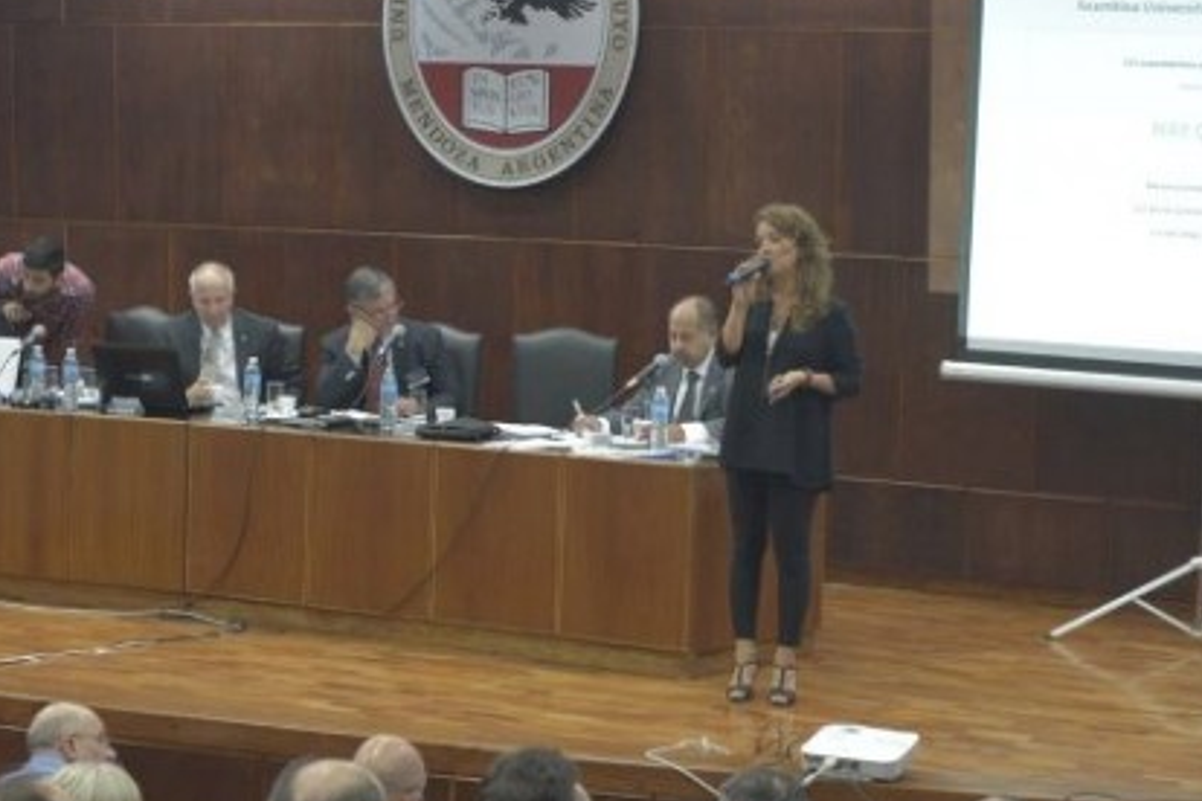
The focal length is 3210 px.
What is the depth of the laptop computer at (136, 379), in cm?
1053.1
